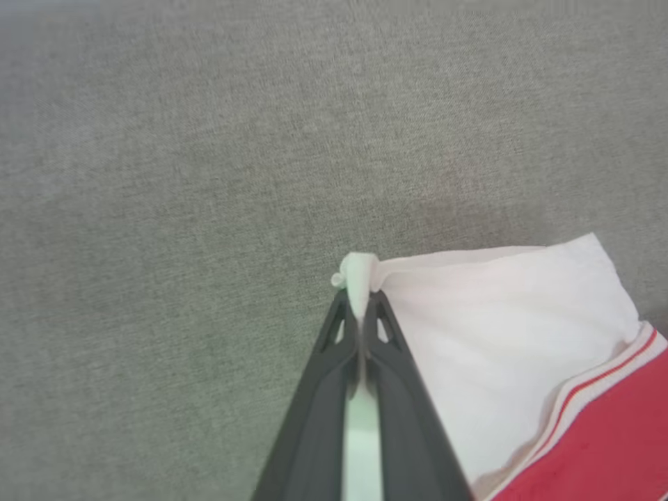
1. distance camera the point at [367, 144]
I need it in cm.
~17.1 centimeters
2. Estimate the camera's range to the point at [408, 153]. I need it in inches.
~6.7 inches
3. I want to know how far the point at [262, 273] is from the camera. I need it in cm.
~16.6 centimeters
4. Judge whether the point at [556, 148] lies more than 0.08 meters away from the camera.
yes
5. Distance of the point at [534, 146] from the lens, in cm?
~17.3 centimeters
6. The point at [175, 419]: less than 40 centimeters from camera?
yes
